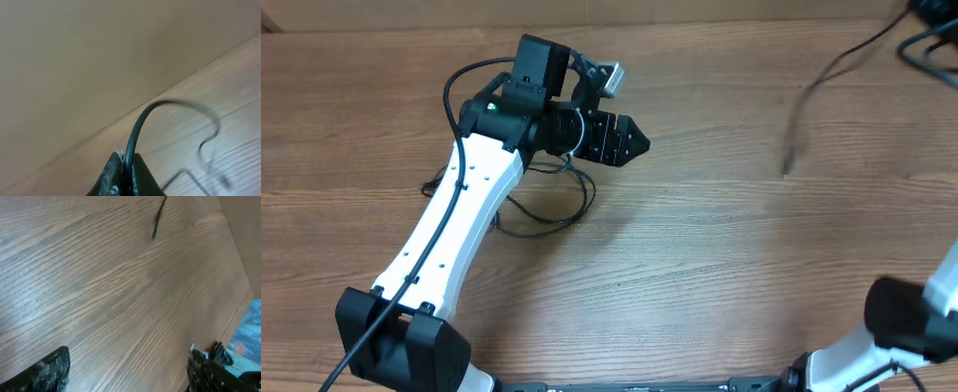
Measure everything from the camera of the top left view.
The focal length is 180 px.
Give me the range from the camera to the tan wall seen at (x=67, y=65).
Answer:
around 41.9 cm
the depth at the point at (x=101, y=63)?
Answer:
around 44.8 cm
I'm trying to figure out if the point at (x=228, y=185) or the point at (x=177, y=51) is closer to the camera. Which?
Answer:
the point at (x=228, y=185)
What depth does the camera see the point at (x=30, y=120) at?
Answer:
around 52.4 cm
between the point at (x=223, y=34) and the point at (x=58, y=142) which is further from camera
Answer:
the point at (x=58, y=142)
In this image, is the point at (x=149, y=134) over 100 cm away from the camera? (Y/N)
Answer:
N
Compute the norm of the vector from the point at (x=30, y=120) to the tan wall seen at (x=67, y=65).
Answer:
around 23.0 cm
I'm wondering how far the point at (x=228, y=185) is from the point at (x=58, y=142).
Answer:
around 56.0 cm
